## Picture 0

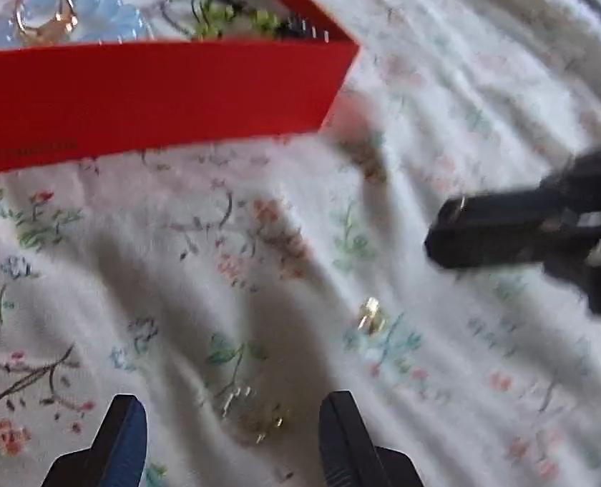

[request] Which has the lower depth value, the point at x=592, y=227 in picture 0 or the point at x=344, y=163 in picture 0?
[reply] the point at x=592, y=227 in picture 0
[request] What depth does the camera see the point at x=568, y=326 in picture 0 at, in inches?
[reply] around 10 inches
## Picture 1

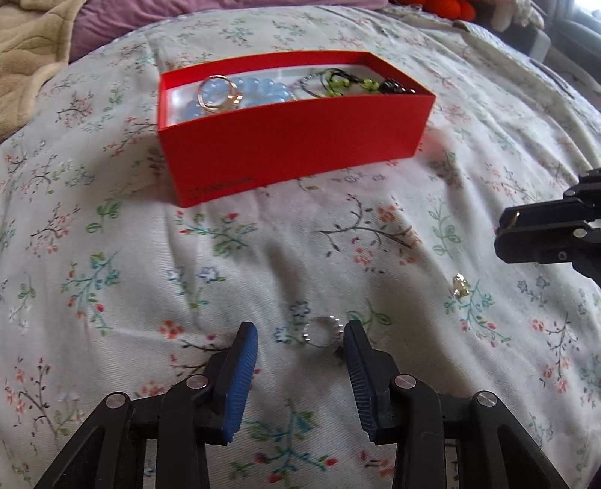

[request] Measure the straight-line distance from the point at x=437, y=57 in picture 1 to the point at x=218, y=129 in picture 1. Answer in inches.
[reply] around 17 inches
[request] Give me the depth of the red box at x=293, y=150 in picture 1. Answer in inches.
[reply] around 6 inches
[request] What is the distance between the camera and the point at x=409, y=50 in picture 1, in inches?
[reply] around 13 inches
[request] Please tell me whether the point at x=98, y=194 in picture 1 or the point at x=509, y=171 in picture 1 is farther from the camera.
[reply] the point at x=509, y=171 in picture 1
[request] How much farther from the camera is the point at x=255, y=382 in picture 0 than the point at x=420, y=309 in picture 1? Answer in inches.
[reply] 2 inches
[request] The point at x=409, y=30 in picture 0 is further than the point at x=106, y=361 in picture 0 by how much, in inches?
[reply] around 10 inches
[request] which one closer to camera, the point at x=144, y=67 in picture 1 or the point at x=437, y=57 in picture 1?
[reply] the point at x=144, y=67 in picture 1
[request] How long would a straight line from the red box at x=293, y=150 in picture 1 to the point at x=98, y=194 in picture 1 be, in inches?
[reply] around 6 inches
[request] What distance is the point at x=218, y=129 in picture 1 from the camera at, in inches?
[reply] around 5 inches
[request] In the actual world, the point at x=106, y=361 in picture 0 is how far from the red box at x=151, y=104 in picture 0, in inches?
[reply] around 4 inches
